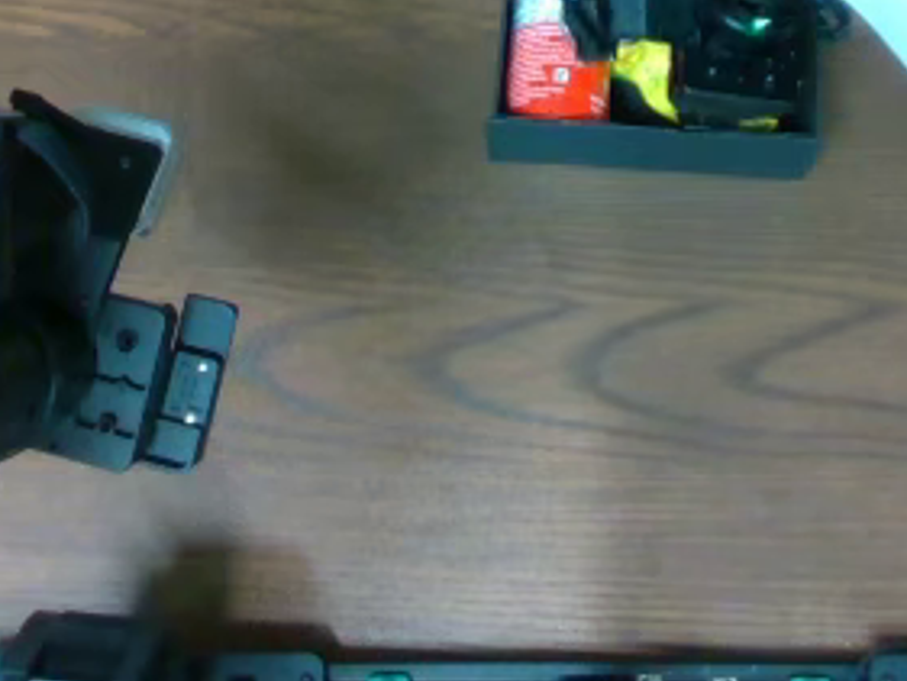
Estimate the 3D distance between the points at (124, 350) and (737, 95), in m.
0.36
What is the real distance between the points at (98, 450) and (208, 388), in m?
0.05
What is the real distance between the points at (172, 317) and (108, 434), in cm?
5.1
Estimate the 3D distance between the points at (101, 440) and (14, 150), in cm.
14.1
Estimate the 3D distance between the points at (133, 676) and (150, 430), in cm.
17.8
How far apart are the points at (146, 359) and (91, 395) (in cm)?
2.6
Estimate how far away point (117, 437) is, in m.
0.56
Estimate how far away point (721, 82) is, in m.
0.79
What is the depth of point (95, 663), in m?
0.68
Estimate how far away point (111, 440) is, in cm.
55.5
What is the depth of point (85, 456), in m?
0.56
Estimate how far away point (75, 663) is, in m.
0.68
